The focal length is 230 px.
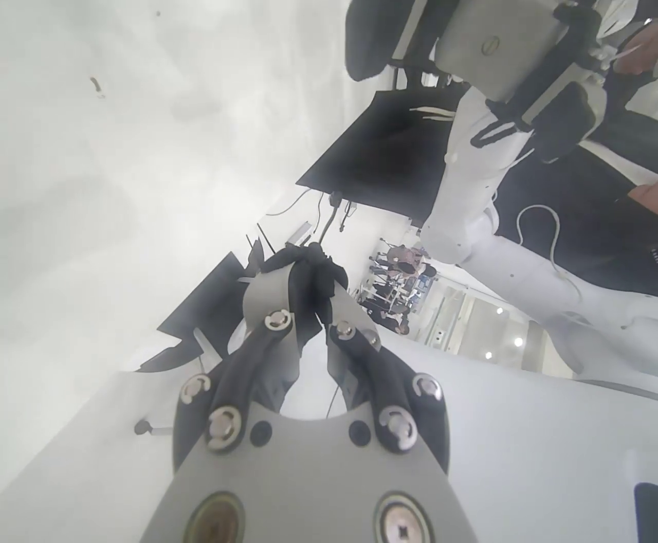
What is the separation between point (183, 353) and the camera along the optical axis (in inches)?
30.52

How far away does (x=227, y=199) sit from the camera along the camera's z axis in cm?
30.8

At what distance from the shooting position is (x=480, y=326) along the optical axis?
4317 mm

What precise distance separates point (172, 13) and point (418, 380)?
1.020ft

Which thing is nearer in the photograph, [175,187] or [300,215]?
[175,187]

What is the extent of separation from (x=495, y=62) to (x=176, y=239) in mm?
316

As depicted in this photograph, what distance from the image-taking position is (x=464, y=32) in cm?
13.9

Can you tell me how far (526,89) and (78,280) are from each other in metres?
0.37

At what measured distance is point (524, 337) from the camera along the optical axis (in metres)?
4.04

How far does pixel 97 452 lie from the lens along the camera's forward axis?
1.10m

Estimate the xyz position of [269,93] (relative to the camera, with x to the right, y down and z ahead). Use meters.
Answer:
(-0.061, -0.230, 0.298)

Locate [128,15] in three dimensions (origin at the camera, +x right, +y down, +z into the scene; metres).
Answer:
(-0.139, -0.189, 0.170)

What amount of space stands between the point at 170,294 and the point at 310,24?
404 mm

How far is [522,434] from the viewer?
0.757ft

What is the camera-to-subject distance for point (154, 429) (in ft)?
4.06

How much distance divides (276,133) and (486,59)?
263 mm

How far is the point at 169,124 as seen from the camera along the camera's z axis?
0.22 metres

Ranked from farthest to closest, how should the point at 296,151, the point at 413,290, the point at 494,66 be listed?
the point at 413,290, the point at 296,151, the point at 494,66

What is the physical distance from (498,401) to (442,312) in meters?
4.98

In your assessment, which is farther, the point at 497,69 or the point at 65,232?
the point at 65,232

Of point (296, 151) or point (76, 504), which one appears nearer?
point (296, 151)

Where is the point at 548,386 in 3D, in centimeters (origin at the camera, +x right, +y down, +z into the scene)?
(27.3, 13.8, 26.9)

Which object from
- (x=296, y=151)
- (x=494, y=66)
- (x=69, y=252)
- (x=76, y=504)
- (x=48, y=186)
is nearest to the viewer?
(x=494, y=66)
